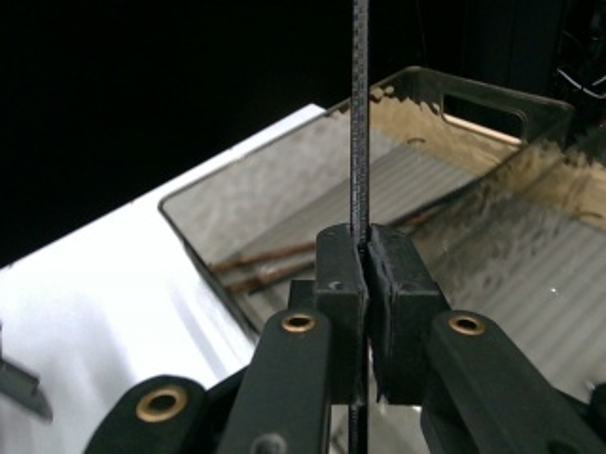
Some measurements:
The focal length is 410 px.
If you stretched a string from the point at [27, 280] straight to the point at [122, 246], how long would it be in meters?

0.090 m.

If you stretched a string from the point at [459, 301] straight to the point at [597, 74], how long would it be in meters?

1.421 m.

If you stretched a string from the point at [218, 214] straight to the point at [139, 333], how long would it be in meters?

0.107 m.

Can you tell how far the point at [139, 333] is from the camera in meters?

0.312 m.

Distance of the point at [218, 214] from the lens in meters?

0.329 m.

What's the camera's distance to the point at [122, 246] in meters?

0.396 m.

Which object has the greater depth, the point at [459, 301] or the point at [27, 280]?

The point at [27, 280].

